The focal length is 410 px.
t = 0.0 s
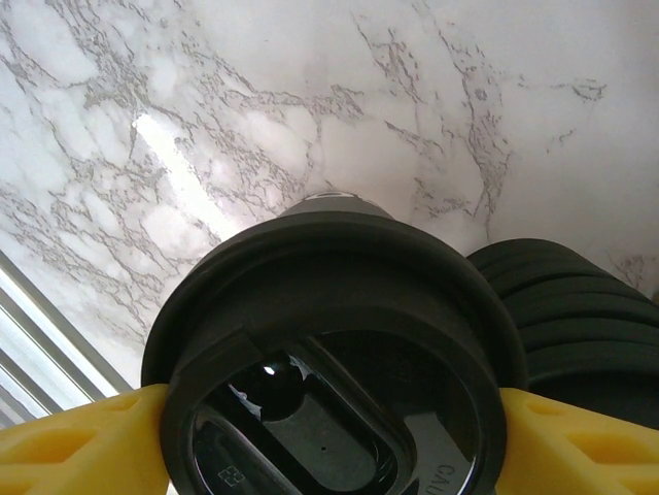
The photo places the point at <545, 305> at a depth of 137 millimeters.
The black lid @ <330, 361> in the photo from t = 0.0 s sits 75 millimeters from the camera.
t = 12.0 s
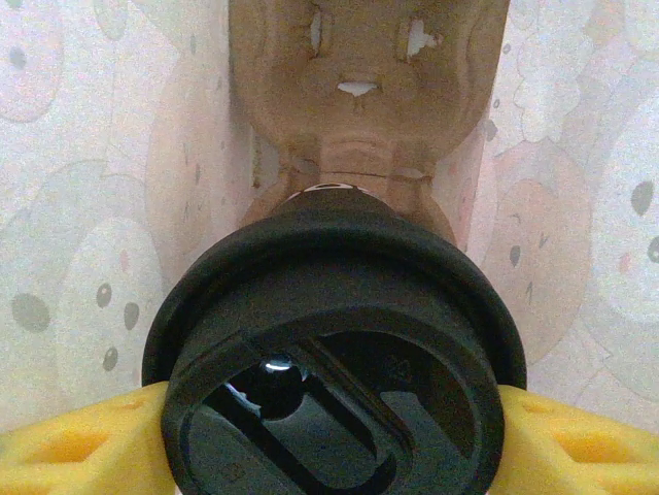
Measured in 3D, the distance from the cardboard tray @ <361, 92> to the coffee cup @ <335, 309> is 131 millimeters.
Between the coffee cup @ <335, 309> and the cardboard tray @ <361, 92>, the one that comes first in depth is the coffee cup.
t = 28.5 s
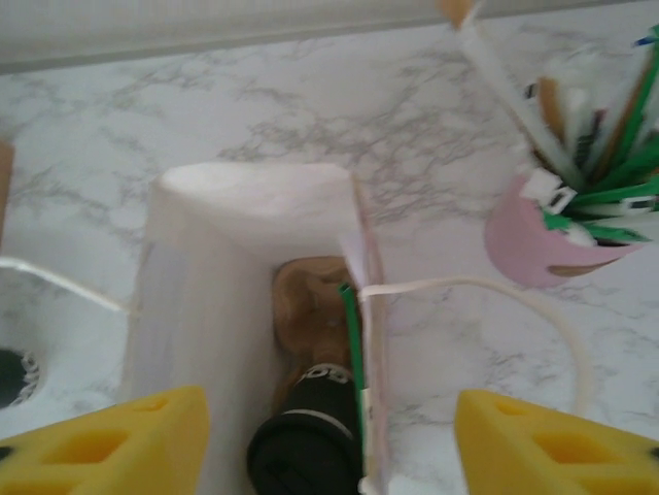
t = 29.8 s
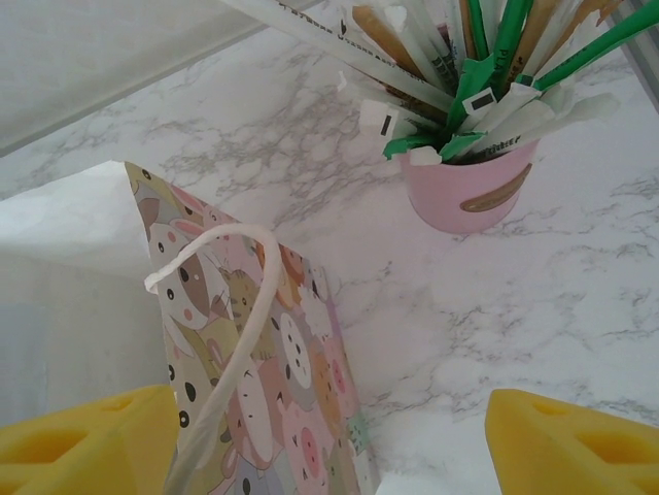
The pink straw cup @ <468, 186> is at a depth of 271 millimeters.
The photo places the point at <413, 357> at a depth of 375 millimeters.
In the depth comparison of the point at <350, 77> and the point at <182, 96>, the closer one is the point at <350, 77>.
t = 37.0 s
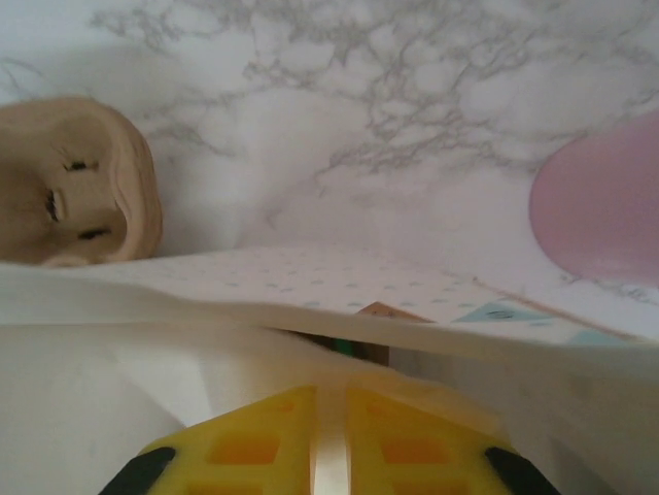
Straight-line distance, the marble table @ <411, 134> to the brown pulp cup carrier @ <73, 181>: 233 millimeters.
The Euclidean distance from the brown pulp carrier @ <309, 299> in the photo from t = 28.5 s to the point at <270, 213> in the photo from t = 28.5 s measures 199 millimeters.
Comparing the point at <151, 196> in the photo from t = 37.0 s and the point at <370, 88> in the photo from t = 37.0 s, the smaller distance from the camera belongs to the point at <151, 196> in the photo from t = 37.0 s.
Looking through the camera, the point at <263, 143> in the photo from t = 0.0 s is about 183 millimeters away.
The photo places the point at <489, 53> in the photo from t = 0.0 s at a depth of 166 millimeters.
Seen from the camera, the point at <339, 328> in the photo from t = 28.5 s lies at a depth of 425 millimeters.
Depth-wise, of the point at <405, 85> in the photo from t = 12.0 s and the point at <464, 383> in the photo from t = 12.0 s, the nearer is the point at <464, 383> in the photo from t = 12.0 s.
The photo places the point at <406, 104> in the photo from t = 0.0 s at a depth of 174 millimeters.
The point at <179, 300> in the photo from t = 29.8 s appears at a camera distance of 166 millimeters.
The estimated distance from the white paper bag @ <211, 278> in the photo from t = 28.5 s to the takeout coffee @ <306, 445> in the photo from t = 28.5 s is 135 millimeters.
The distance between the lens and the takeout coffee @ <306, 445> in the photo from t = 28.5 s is 284 millimeters.
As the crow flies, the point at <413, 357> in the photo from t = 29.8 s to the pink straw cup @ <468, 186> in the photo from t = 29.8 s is 177 millimeters.
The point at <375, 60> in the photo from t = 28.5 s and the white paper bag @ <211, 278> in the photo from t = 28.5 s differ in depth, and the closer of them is the white paper bag @ <211, 278> in the photo from t = 28.5 s.
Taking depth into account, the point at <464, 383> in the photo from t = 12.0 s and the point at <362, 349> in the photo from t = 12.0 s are 20 millimeters apart.
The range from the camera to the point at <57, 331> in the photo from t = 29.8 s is 237 millimeters.
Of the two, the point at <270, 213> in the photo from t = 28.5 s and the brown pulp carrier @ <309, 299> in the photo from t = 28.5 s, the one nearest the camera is the point at <270, 213> in the photo from t = 28.5 s.
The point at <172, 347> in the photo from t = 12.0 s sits 89 millimeters from the camera.
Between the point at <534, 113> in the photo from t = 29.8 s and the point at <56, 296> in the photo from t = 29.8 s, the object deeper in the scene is the point at <56, 296> in the photo from t = 29.8 s.
